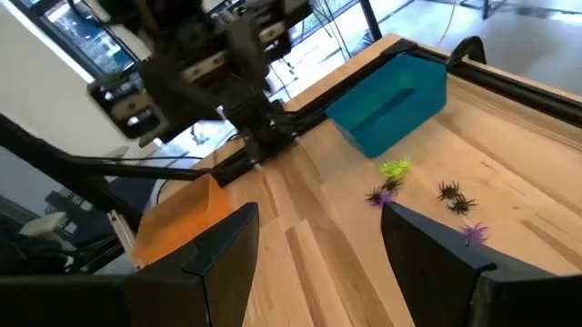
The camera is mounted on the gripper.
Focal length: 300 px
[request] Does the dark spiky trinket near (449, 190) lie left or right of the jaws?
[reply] Hmm, right.
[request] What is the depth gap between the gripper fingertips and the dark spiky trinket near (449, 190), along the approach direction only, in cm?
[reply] Close to 26.1 centimetres.
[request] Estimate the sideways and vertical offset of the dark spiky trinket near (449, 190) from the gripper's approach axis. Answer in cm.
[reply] Go 19.4 centimetres to the right and 11.7 centimetres down.
